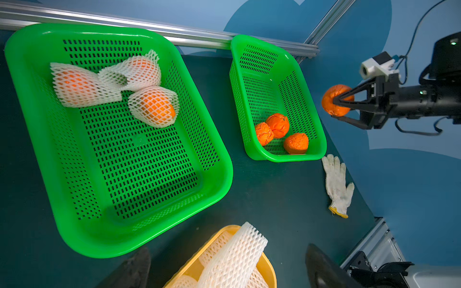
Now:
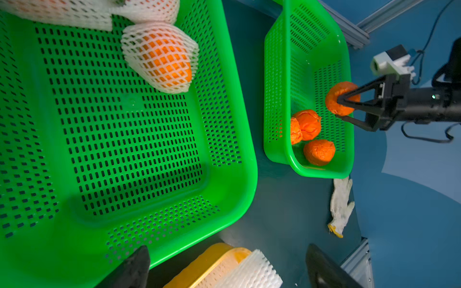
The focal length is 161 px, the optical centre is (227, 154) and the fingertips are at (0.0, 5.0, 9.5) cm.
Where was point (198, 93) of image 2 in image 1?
[183, 123]
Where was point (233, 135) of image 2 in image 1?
[210, 143]
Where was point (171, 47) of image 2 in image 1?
[157, 98]
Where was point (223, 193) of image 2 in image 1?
[211, 186]
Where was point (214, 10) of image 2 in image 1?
[181, 70]
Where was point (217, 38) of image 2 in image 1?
[186, 85]
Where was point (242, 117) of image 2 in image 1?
[212, 128]
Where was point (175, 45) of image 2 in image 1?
[159, 96]
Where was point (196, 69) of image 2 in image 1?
[179, 107]
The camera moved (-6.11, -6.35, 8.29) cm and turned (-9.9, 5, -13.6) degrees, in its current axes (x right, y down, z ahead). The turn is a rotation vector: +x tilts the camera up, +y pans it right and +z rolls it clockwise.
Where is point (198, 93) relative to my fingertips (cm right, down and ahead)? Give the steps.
Match in image 1: (183, 123)
Lens distortion: small
Corrected for the turn = (183, 123) rotated by (9.9, -5, 13.6) degrees = (177, 79)
Shift in x = 177 - 198 = -21 px
Pixels from centre = 177 - 227 = -50 px
Depth = (focal length * move right - pixels from centre * move ahead) / shift = (161 * (-6.11) - (-50) * 8.29) / (-21) = (-983.71 - (-414.5)) / (-21) = -569.21 / (-21) = 27.1 cm
Right of the camera: about -5.0 cm
Down from the camera: about -9.5 cm
Offset = (right, down, depth) - fingertips = (-5.0, -9.5, 27.1) - (0.0, 5.0, 9.5) = (-5.0, -14.5, 17.6) cm
Between the fingers? no
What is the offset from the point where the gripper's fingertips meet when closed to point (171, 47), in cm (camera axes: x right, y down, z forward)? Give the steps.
Match in image 1: (157, 98)
Lens distortion: small
Corrected for the turn = (157, 98) rotated by (9.9, -5, 13.6) degrees = (153, 42)
Shift in x = 153 - 171 = -18 px
Pixels from centre = 153 - 227 = -74 px
Depth = (focal length * move right - pixels from centre * move ahead) / shift = (161 * (-6.11) - (-74) * 8.29) / (-18) = (-983.71 - (-613.46)) / (-18) = -370.25 / (-18) = 20.6 cm
Right of the camera: about -7.2 cm
Down from the camera: about -12.8 cm
Offset = (right, down, depth) - fingertips = (-7.2, -12.8, 20.6) - (0.0, 5.0, 9.5) = (-7.2, -17.8, 11.1) cm
Between the fingers? no
